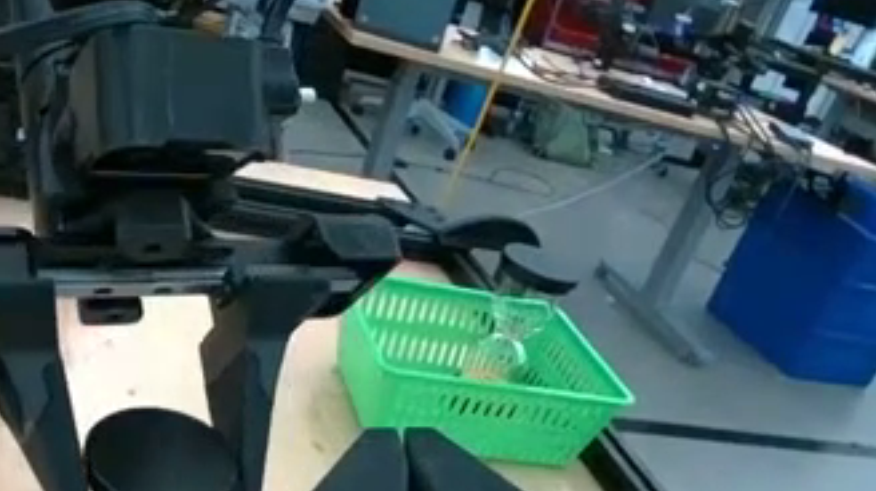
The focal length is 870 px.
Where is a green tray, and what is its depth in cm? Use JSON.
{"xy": [527, 420], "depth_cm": 46.8}
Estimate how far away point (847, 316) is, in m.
2.886
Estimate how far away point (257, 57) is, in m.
0.241
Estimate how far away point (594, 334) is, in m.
2.860
